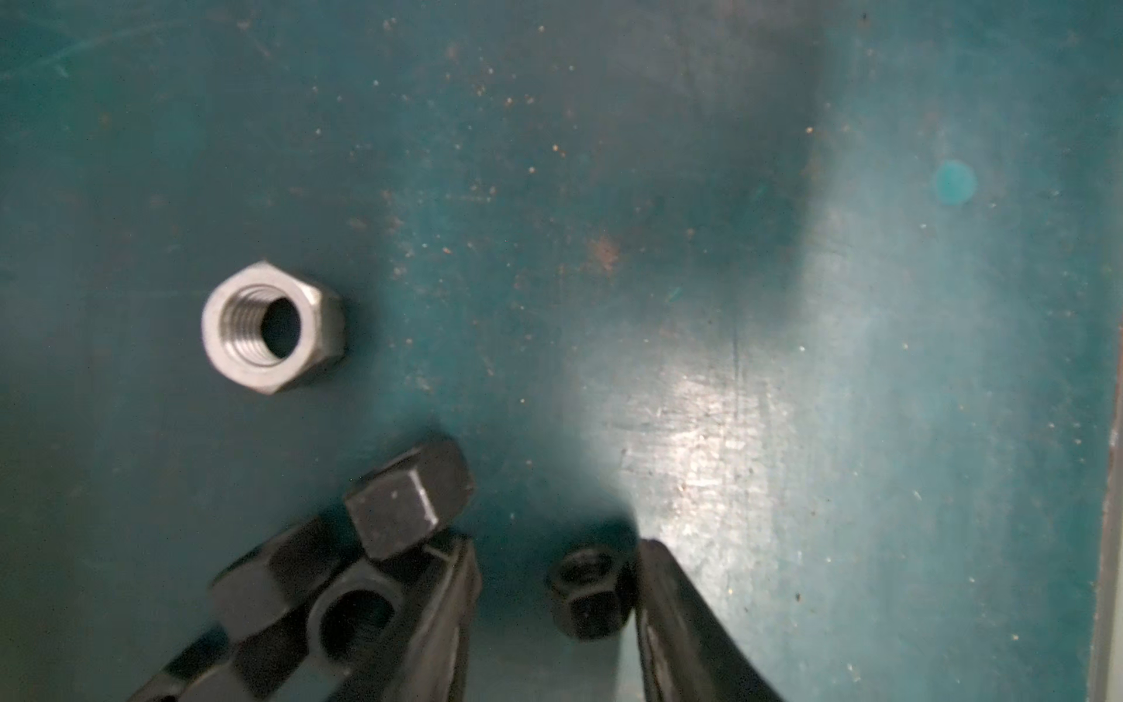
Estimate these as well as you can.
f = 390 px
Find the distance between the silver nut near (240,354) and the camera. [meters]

0.082

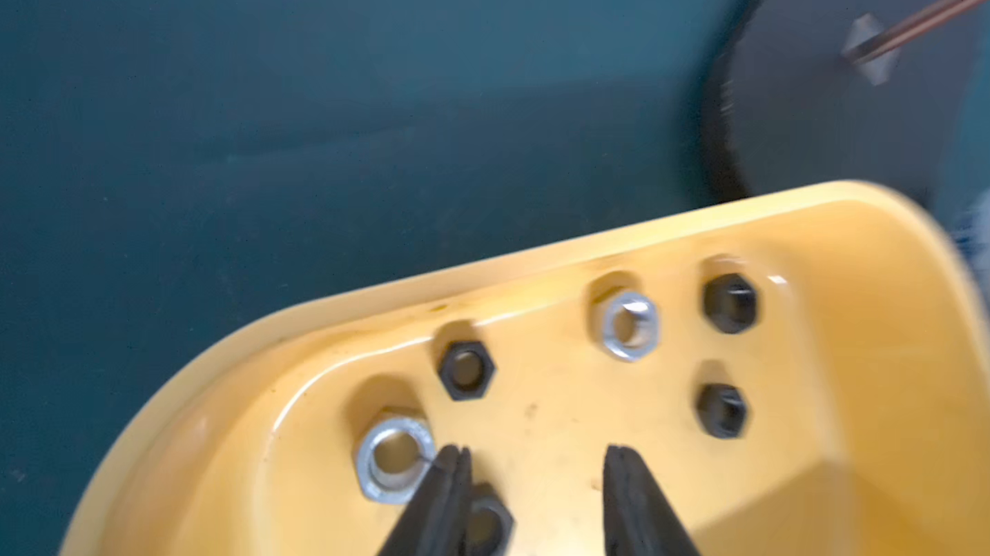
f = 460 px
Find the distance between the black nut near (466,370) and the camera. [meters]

0.158

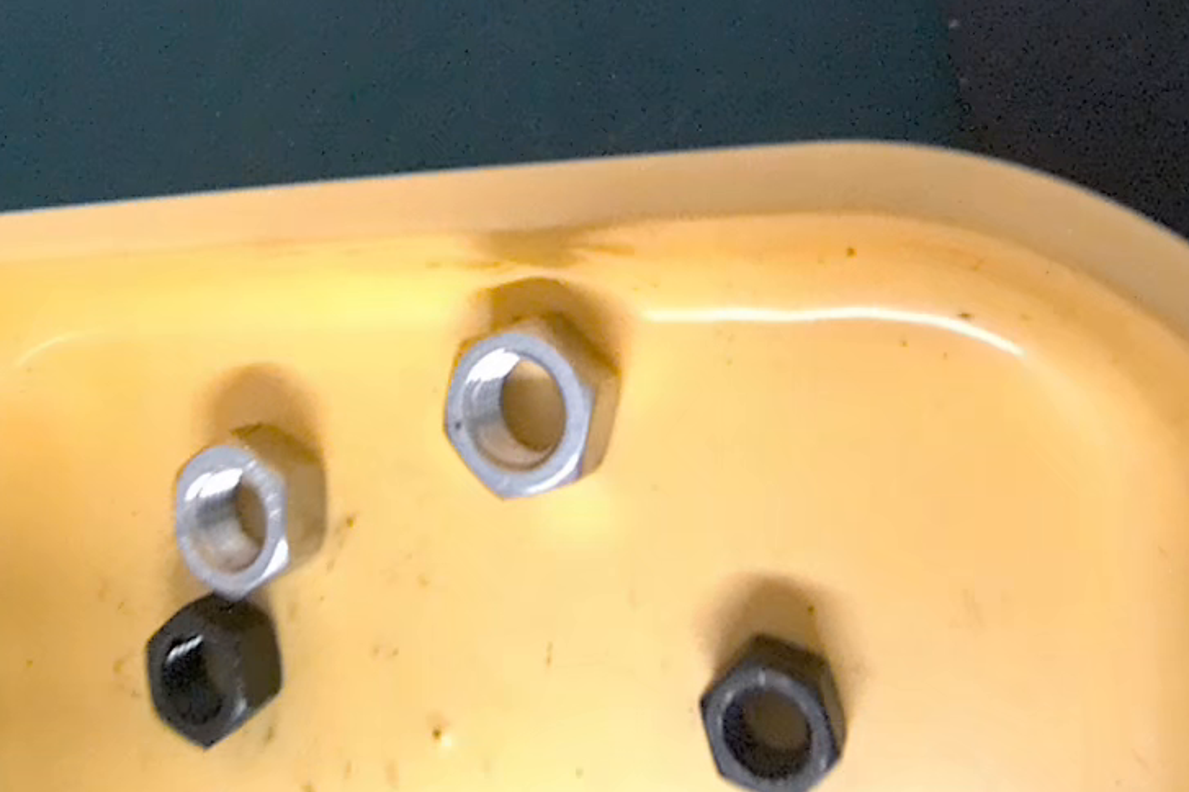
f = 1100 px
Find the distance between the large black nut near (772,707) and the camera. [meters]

0.153

